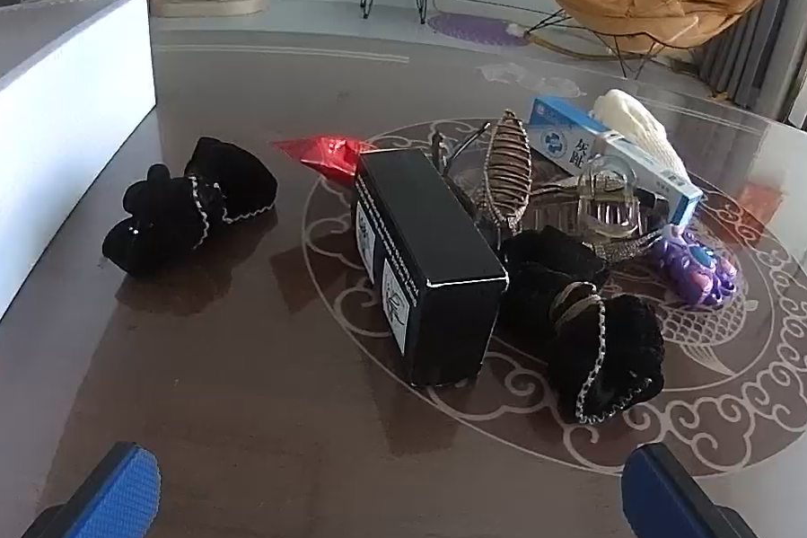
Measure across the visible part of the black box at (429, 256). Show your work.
Physical span ≈ 11.3 cm
Opposite edges: (393, 150), (472, 378)
Span in pixels = sqrt((472 - 393)^2 + (378 - 150)^2) = 241 px
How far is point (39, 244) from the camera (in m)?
0.27
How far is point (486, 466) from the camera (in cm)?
20.8
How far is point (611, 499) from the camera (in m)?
0.20
